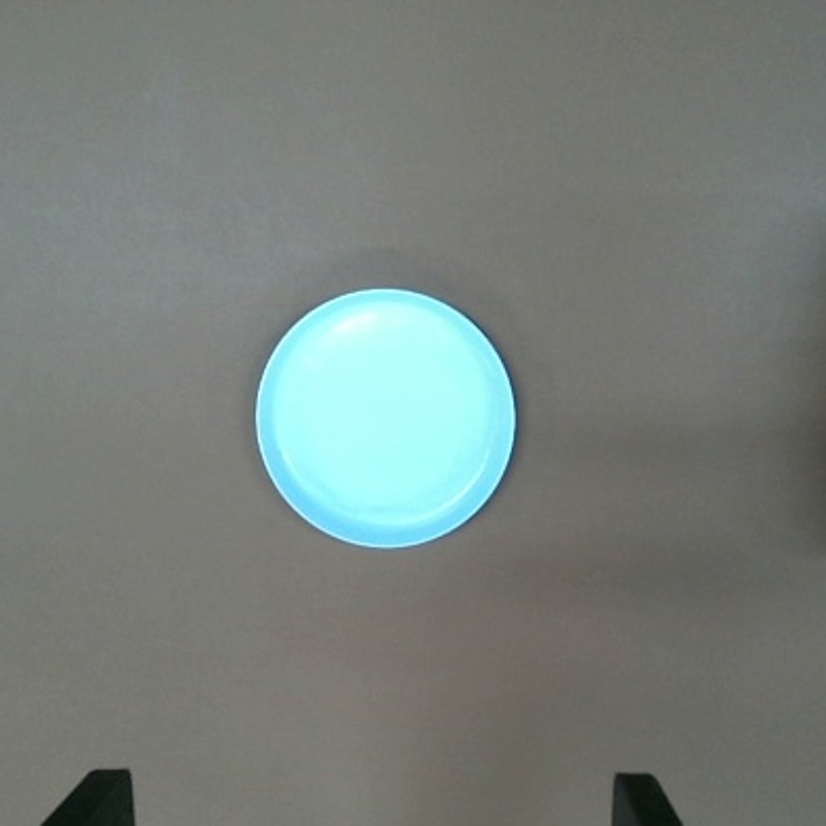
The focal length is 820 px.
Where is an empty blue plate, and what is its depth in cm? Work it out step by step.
Position in the image: (386, 416)
Endpoints: (256, 419), (516, 419)
Size in the image = 516 - 256 = 260 px
Actual size ≈ 18.7 cm
Distance from the camera = focal length * actual size / size in the image = 820 * 18.7 / 260 = 59.0 cm
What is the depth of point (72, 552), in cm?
63.0
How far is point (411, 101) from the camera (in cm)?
55.2
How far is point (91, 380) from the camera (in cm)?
60.0
